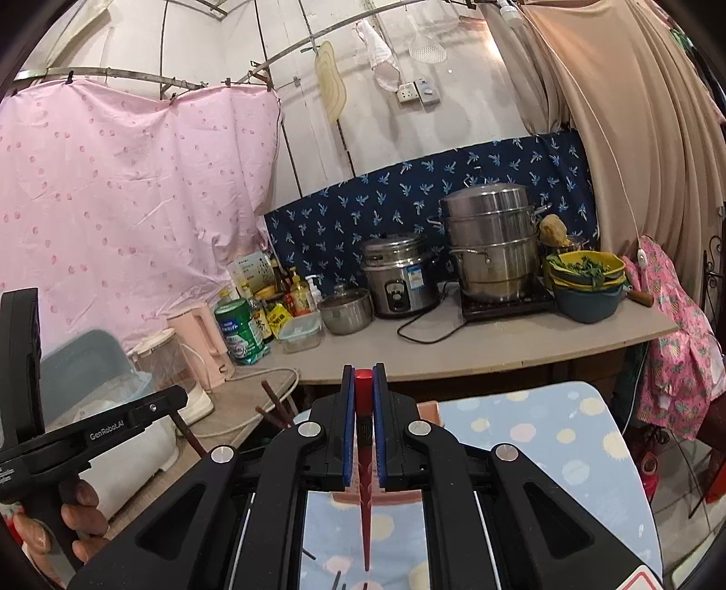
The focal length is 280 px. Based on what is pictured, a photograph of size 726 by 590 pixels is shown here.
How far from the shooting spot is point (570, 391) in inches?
16.97

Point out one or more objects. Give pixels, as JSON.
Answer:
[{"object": "brighter red chopstick", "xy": [365, 512]}]

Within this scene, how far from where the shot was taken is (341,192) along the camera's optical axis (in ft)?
3.654

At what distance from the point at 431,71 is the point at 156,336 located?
142.5 cm

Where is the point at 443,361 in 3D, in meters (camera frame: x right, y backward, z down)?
(0.185, -0.637, 0.134)

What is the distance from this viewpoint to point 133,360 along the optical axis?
0.531 m

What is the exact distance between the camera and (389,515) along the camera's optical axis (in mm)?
327

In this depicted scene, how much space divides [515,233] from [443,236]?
437 millimetres

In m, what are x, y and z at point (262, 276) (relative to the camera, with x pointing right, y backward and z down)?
(-0.472, -1.233, -0.131)

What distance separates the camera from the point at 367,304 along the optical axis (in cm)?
95.7

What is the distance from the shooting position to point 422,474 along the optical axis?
2.51 inches

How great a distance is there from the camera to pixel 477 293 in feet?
2.546

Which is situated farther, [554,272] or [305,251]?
[305,251]

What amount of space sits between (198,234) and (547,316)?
1.223 meters

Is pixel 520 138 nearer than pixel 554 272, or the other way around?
pixel 554 272

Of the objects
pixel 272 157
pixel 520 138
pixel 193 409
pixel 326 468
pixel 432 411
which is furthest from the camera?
pixel 272 157

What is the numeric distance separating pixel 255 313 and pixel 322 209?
0.530 m

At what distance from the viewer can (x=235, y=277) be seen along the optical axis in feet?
3.676
